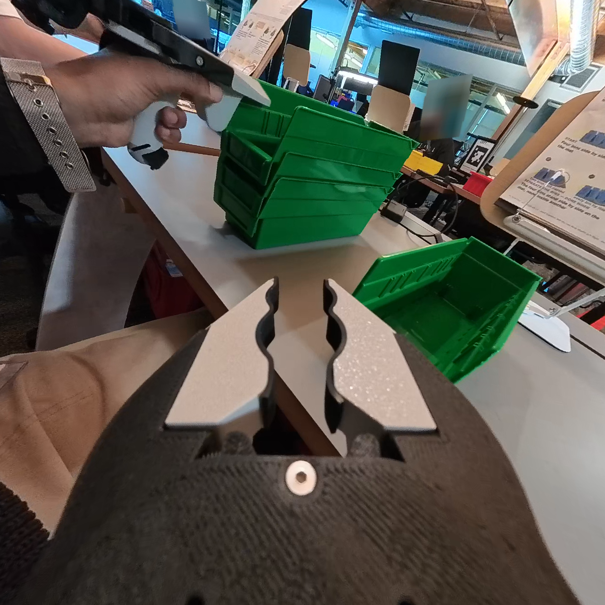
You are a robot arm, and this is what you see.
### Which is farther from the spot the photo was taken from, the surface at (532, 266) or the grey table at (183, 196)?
The surface at (532, 266)

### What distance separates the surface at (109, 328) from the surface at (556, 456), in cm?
94 cm

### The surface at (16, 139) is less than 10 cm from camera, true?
No

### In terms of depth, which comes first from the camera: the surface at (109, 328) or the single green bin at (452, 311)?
The single green bin at (452, 311)

